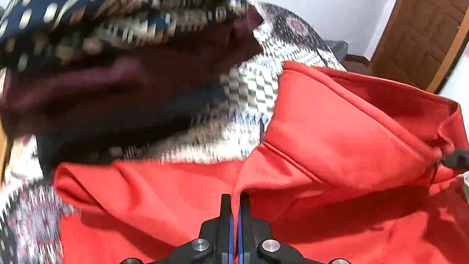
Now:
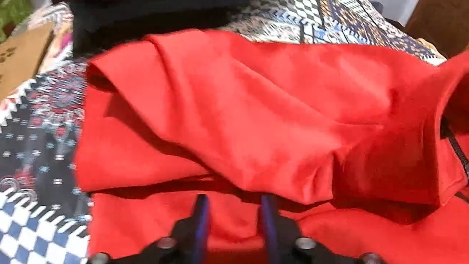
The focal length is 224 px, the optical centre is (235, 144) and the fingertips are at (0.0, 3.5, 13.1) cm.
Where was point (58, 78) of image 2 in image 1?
[31, 206]
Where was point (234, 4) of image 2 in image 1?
[193, 109]
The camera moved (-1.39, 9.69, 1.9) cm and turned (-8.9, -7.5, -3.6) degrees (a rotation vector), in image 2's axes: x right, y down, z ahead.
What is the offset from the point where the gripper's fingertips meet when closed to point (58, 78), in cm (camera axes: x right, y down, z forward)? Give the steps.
In image 1: (31, 206)
Lens distortion: too large to triangulate
Estimated depth ≈ 18.2 cm
Right of the camera ≈ -19.6 cm
Down from the camera ≈ -7.4 cm
From the fingertips = (right, down, depth) - fingertips = (-19.6, -7.4, 18.2) - (0.0, 3.5, 13.1) = (-19.6, -10.9, 5.1) cm
Would the fingertips close on that exact spot? no
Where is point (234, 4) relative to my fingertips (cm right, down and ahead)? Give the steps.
In image 1: (193, 109)
Lens distortion: too large to triangulate
Estimated depth ≈ 24.1 cm
Right of the camera ≈ -0.1 cm
Down from the camera ≈ -17.5 cm
From the fingertips = (right, down, depth) - fingertips = (-0.1, -17.5, 24.1) - (0.0, 3.5, 13.1) = (-0.1, -21.0, 11.0) cm
Would the fingertips close on that exact spot? no
